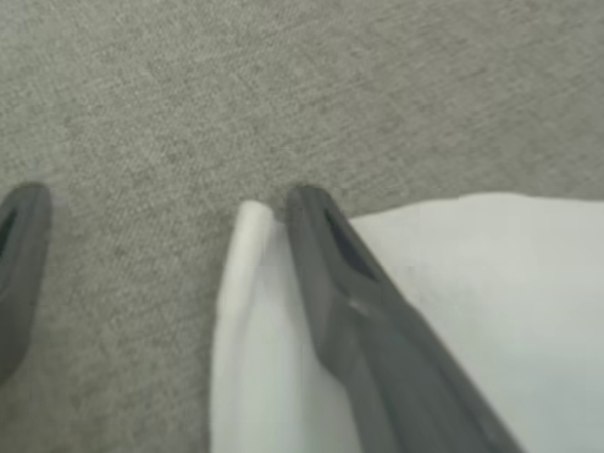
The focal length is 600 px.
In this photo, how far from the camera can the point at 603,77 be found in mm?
149

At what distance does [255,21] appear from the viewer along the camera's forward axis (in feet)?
0.45

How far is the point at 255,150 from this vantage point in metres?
0.12

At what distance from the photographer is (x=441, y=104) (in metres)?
0.14

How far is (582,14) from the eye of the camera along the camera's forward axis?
0.16 meters

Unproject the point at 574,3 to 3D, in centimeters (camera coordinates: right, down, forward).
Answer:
(6.6, -5.6, 16.3)

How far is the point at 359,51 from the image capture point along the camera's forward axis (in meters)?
0.14

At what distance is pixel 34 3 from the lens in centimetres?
12.5

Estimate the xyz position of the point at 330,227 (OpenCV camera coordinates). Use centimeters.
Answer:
(0.4, 0.0, 10.0)

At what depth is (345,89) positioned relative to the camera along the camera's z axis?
0.13m

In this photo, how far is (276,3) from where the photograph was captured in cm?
14.2

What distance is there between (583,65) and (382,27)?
4.5 centimetres

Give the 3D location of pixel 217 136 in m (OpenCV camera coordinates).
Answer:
(-0.016, -0.018, 0.116)
